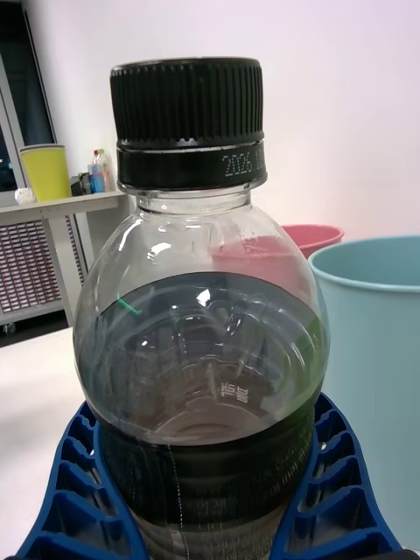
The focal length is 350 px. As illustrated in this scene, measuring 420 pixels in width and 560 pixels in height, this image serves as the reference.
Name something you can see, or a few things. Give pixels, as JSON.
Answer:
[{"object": "bottle", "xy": [202, 332]}]

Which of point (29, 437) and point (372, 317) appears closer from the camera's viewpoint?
point (372, 317)

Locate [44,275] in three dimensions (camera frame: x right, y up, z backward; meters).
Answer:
(-1.542, 0.070, -3.251)

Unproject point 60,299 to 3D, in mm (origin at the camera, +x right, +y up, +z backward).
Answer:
(-1433, -169, -3371)

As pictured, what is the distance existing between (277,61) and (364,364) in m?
0.518

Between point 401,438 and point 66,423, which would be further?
point 66,423

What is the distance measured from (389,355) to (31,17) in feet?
11.508

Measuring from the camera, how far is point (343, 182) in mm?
499

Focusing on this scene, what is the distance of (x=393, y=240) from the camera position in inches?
13.42

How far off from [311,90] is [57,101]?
8.673 ft

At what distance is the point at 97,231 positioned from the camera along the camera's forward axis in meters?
2.260

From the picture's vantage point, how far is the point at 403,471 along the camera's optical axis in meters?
0.248

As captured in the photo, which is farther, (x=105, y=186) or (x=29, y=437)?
(x=105, y=186)

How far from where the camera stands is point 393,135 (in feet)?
1.363

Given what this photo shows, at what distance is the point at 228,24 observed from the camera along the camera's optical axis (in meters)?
0.641

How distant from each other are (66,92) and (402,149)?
2.378 meters

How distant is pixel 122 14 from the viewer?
1083 millimetres

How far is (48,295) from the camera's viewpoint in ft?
10.863
